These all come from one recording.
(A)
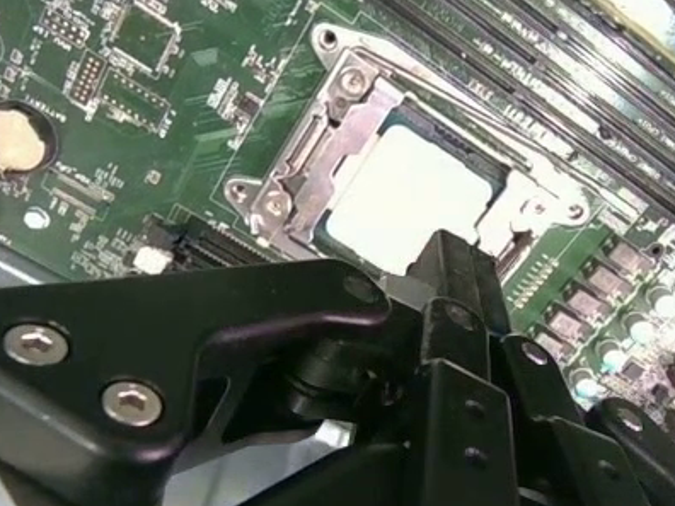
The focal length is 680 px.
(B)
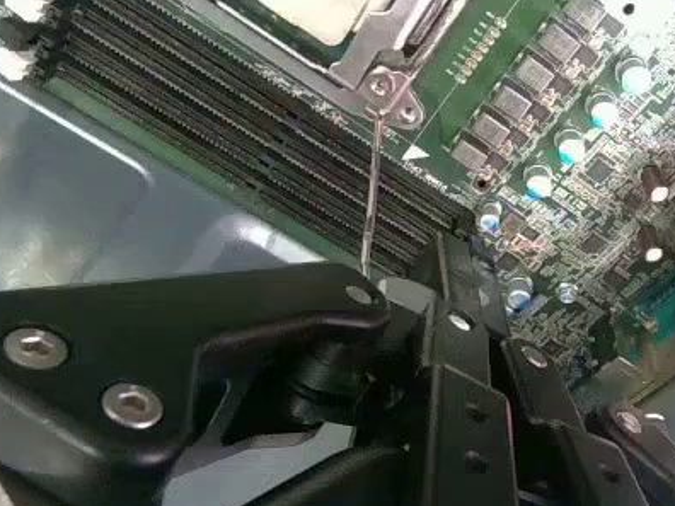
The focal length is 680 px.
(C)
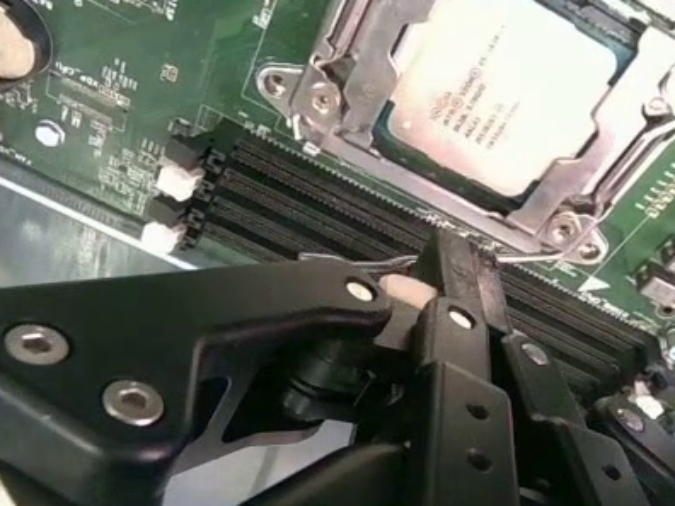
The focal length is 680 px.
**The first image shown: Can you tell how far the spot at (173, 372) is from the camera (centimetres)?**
roughly 8cm

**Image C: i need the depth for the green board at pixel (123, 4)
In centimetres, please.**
roughly 17cm

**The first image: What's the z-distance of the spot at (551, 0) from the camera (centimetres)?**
roughly 19cm

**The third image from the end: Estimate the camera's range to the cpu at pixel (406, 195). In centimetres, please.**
roughly 21cm

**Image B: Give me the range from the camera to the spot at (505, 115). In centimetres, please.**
roughly 20cm

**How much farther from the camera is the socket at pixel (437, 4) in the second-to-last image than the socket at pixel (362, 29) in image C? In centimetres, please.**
3cm

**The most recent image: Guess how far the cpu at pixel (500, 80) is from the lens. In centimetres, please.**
roughly 15cm

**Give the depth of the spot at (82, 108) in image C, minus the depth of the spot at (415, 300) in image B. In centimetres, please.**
7cm

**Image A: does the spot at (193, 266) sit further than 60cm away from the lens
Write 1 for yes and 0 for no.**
0

